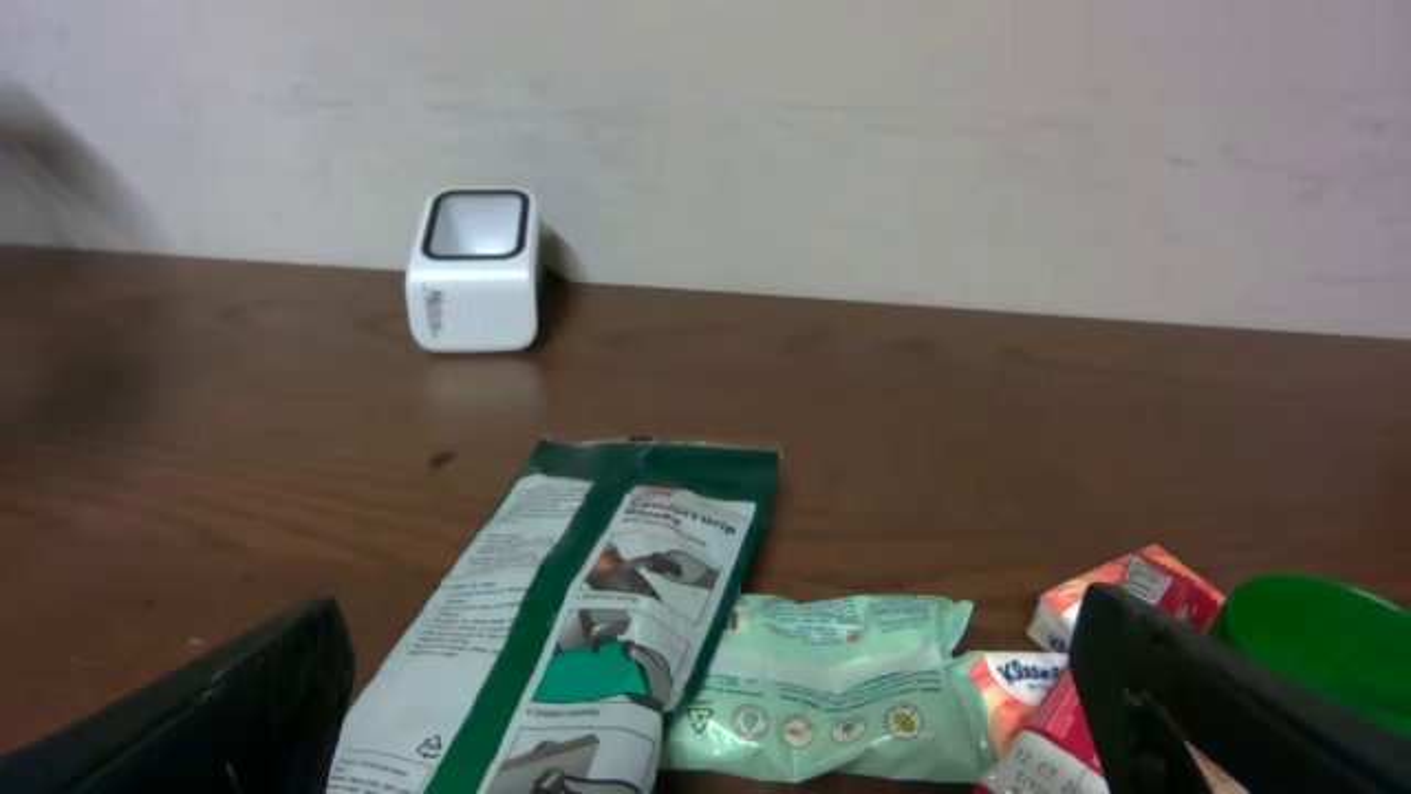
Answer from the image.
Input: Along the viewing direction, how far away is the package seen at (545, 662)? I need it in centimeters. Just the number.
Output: 25.7
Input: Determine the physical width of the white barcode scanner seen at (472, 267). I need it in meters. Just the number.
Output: 0.088
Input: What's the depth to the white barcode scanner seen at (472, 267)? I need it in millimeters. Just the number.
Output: 489
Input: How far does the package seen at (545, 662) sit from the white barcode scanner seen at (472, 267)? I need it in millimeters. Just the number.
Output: 311
